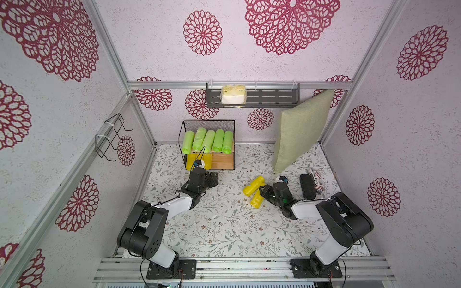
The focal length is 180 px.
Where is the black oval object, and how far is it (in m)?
(307, 185), 0.998 m
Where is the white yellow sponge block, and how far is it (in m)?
(231, 95), 0.926 m
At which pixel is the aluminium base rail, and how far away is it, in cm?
(105, 269), 76.5 cm
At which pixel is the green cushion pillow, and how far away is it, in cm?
(300, 126), 86.2 cm
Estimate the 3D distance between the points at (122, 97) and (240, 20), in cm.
68.6
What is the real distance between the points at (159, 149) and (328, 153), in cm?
115.6
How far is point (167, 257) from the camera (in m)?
0.61
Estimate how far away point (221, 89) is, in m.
0.92
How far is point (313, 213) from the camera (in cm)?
59.4
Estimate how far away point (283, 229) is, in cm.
86.5
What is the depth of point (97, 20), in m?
0.72
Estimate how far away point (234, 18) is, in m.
0.74
